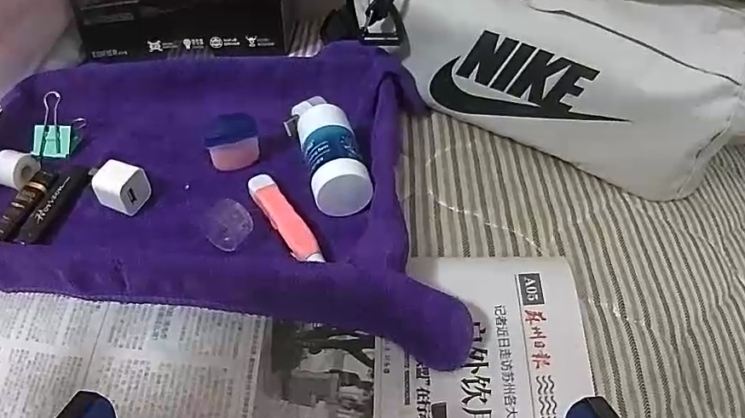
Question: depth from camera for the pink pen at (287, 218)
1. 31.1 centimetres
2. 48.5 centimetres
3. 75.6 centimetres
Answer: 1.

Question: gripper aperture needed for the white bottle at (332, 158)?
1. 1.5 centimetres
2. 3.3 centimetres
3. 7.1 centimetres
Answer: 2.

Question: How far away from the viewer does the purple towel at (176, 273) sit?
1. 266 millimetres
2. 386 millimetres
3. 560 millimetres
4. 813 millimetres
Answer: 1.

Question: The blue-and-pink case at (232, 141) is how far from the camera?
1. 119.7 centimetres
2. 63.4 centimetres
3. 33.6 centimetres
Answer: 3.

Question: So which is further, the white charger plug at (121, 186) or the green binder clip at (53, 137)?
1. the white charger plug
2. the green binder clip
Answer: 2.

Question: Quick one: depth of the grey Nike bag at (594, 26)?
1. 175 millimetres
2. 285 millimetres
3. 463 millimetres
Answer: 2.

